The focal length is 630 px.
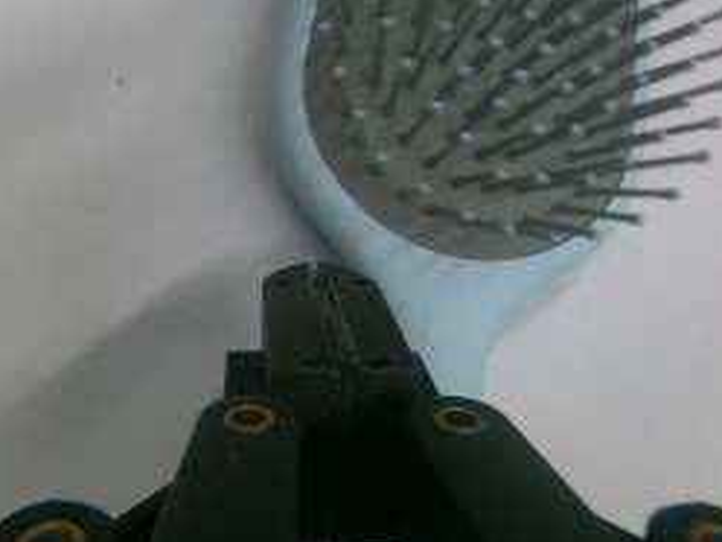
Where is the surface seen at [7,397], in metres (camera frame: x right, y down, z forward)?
(-0.063, 0.023, 0.105)

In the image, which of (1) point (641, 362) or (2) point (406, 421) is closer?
(2) point (406, 421)

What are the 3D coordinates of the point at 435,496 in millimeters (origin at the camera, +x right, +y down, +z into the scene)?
(7, 22, 64)

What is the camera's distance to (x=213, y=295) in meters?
0.12

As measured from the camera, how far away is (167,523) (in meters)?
0.05

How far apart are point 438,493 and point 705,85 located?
131 mm

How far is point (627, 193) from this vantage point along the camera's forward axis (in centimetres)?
11.5

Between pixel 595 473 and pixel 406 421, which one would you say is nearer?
pixel 406 421

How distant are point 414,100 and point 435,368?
0.04 meters

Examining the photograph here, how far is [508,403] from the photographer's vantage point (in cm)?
13.0

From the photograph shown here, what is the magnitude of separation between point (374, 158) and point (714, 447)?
0.309ft

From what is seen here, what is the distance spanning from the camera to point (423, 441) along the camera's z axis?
2.66 inches

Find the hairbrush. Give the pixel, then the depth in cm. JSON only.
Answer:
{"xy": [484, 118], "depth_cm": 10.7}

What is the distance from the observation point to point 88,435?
107 millimetres

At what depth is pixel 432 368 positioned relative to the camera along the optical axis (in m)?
0.10

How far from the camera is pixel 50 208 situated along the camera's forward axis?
113 millimetres

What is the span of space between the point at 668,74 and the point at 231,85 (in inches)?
3.48

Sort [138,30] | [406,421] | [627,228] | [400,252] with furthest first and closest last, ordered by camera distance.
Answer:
[627,228] > [138,30] > [400,252] > [406,421]
